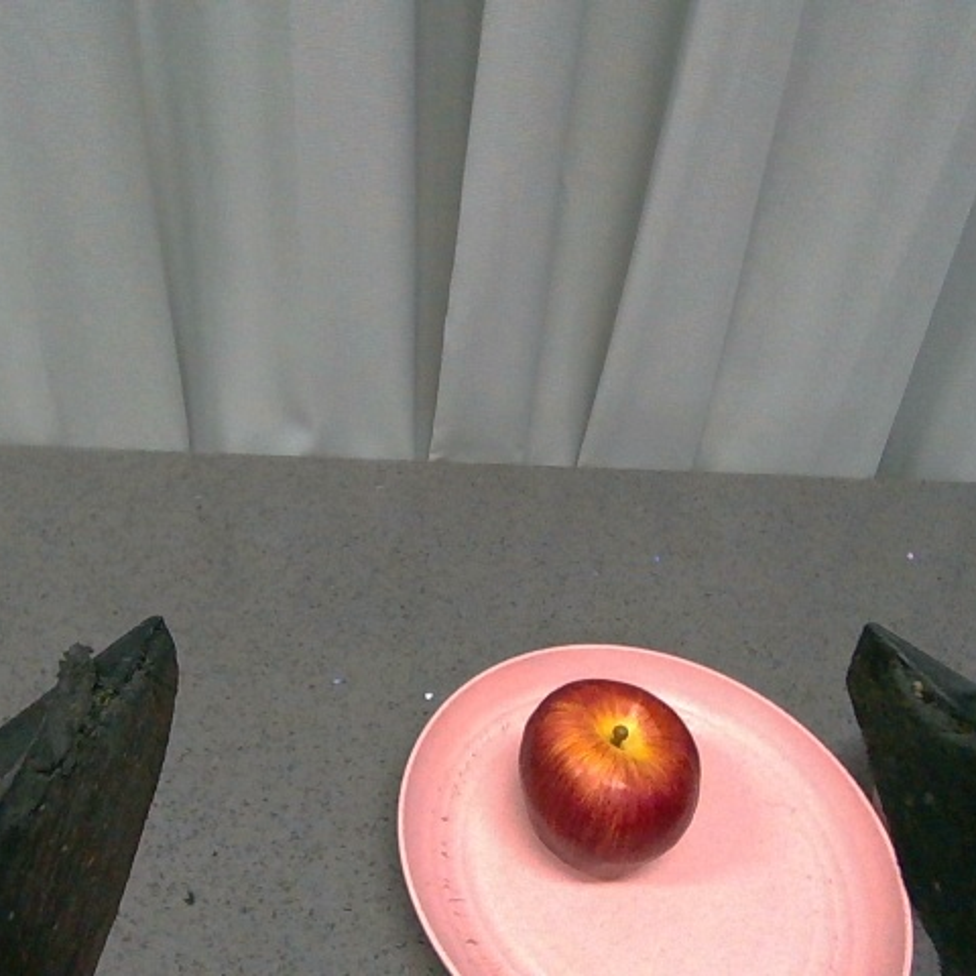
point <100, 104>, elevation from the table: 0.27 m.
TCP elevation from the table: 0.28 m.
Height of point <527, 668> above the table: 0.03 m.
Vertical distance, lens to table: 0.35 m.
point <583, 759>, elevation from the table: 0.07 m.
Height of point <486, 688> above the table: 0.03 m.
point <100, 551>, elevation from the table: 0.00 m.
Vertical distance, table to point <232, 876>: 0.00 m.
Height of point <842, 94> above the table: 0.30 m.
